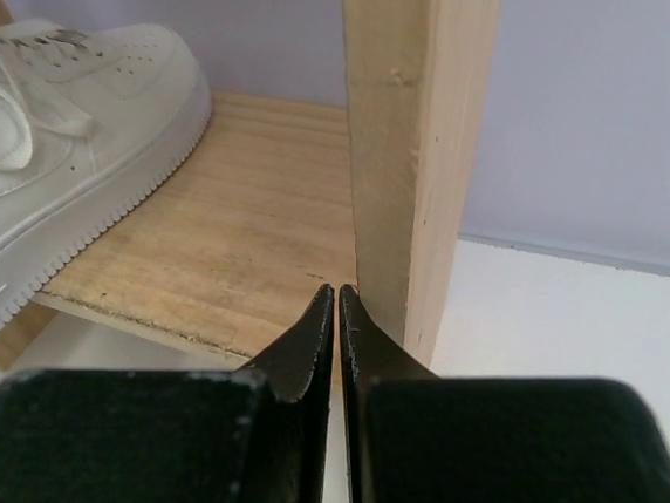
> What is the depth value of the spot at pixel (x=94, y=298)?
about 21.9 cm
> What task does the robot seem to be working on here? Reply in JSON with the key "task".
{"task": "putting a shoe on a wooden shelf or taking it off"}
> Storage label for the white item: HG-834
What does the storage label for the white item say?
The storage label for the white item says HG-834.
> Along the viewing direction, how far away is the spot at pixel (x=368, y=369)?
about 8.2 cm
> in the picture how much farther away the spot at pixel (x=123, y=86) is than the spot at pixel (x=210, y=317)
about 6.1 cm
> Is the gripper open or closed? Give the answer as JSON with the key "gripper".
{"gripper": "closed or nearly closed"}
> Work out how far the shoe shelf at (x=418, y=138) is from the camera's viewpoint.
about 9.7 cm
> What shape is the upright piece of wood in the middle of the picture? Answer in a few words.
A long, straight rectangular post
